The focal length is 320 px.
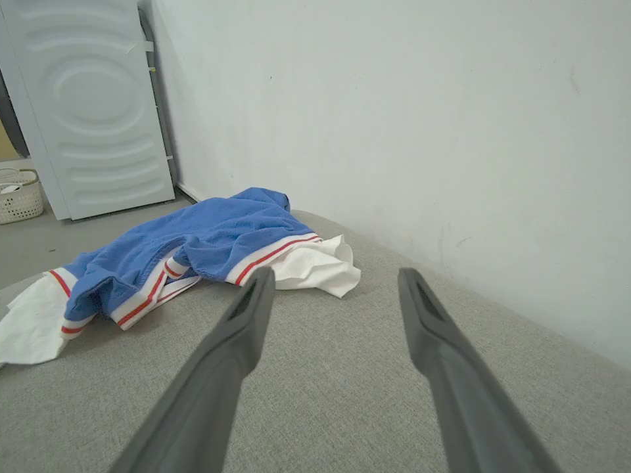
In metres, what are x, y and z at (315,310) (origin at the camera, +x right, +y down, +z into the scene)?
(-0.001, 0.071, 0.312)

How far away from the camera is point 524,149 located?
1.240ft

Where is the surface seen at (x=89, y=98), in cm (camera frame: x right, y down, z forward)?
(-87.8, -53.8, 129.4)

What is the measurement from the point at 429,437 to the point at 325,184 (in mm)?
586

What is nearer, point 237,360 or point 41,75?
point 237,360

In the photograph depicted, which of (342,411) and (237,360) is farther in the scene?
(342,411)

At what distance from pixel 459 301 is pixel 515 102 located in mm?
248

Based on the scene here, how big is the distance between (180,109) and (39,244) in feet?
2.478

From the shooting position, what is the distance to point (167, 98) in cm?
145.8

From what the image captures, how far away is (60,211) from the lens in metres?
1.385

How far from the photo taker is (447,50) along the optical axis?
0.422 m

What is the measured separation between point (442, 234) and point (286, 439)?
0.406 metres

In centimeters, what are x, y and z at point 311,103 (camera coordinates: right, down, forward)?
(-1.0, -28.0, 68.8)

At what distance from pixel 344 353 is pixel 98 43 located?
5.012 ft

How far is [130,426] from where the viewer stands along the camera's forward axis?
21.6 cm

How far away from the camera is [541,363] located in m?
0.263

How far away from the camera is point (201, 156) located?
1328 millimetres

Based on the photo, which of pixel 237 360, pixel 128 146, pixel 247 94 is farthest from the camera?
pixel 128 146

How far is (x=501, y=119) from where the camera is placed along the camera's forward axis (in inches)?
15.39

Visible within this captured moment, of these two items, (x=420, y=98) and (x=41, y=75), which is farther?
(x=41, y=75)

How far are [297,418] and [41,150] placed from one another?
1.542 m

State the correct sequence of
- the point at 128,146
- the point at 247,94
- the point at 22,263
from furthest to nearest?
the point at 128,146 → the point at 22,263 → the point at 247,94

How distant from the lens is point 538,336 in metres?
0.300
